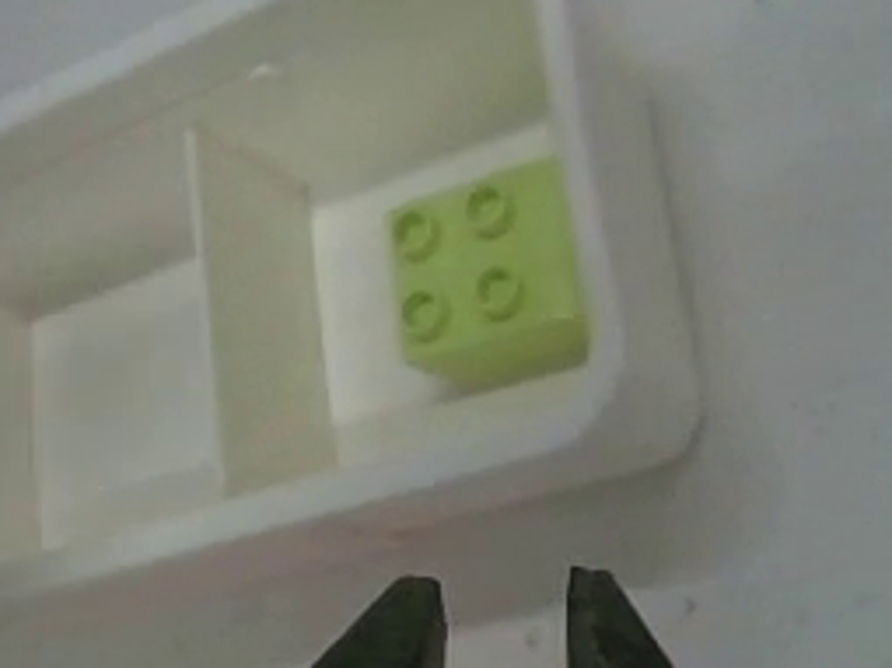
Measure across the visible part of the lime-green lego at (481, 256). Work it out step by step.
Real size ≈ 3.7 cm
Edge pixels: (469, 184), (503, 380)
Size in the image = sqrt((503 - 469)^2 + (380 - 184)^2) = 199 px
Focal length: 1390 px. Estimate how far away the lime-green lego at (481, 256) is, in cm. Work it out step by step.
Depth = focal length * real size / size in the image = 1390 * 3.7 / 199 = 25.8 cm
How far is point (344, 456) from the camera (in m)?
0.29
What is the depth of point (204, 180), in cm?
26.9
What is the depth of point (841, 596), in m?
0.24
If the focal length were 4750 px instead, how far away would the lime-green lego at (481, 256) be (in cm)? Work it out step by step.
Depth = focal length * real size / size in the image = 4750 * 3.7 / 199 = 88.3 cm
